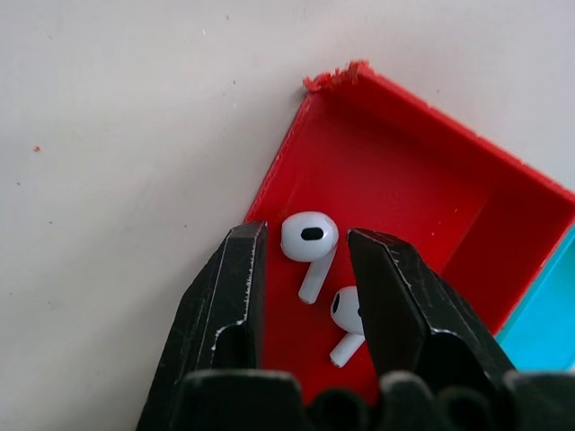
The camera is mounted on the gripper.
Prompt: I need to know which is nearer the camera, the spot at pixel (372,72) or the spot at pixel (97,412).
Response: The spot at pixel (372,72)

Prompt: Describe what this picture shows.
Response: A black gripper reaches over a red tray holding two white earbuds on a pale, speckled surface, with part of something bright blue at the right.

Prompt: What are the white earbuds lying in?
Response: In the red tray.

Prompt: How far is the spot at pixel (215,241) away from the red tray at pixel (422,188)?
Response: About 0.06 m

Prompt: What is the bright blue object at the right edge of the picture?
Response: It looks like part of a bright blue tray or box, mostly out of view.

